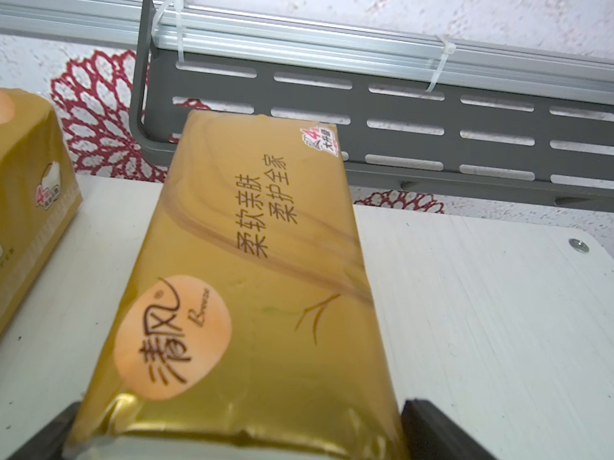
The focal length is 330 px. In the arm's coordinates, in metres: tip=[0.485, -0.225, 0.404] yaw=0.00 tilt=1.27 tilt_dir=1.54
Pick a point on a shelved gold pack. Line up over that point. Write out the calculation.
Shelved gold pack: at (249, 290)
Going straight down, the gripper lands at: (259, 418)
Error right in the image ≈ -0.007 m
Error up in the image ≈ 0.020 m
Image right, in the arm's axes = (cos(yaw), sin(yaw)) = (cos(0.00), sin(0.00)) = (1.000, 0.000)
Image up, in the arm's axes = (-sin(yaw), cos(yaw)) = (0.000, 1.000)
Move = error right × image right + error up × image up = -0.007 × (1.000, 0.000) + 0.020 × (0.000, 1.000) = (-0.007, 0.020) m
Target = tip + move = (0.485, -0.225) + (-0.007, 0.020) = (0.478, -0.205) m
Length of the move = √((-0.007)² + 0.020²) = 0.021 m
Lined up already (within 0.02 m)? 0.021 ≥ 0.02, so no
